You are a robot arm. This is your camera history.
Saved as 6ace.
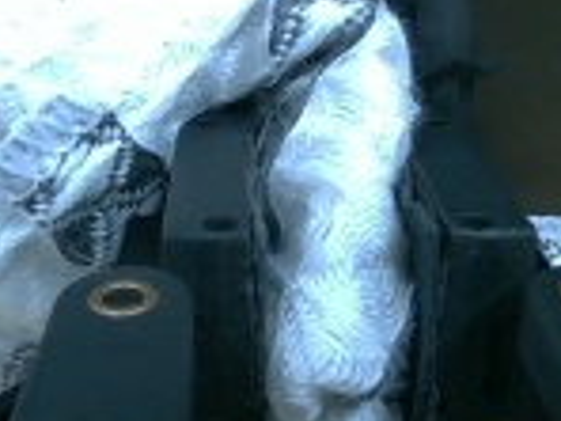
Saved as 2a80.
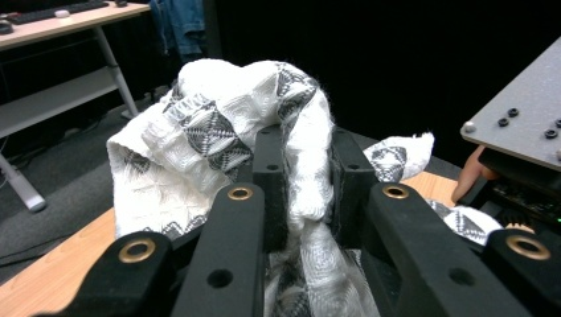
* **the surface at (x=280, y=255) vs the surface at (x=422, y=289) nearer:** The surface at (x=422, y=289)
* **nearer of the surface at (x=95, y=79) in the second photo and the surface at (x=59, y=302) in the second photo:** The surface at (x=59, y=302) in the second photo
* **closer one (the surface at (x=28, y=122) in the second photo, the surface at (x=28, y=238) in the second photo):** The surface at (x=28, y=238) in the second photo
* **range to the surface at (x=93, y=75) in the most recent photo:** 175.6 centimetres
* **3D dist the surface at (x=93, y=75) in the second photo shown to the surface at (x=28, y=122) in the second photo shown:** 43.7 centimetres
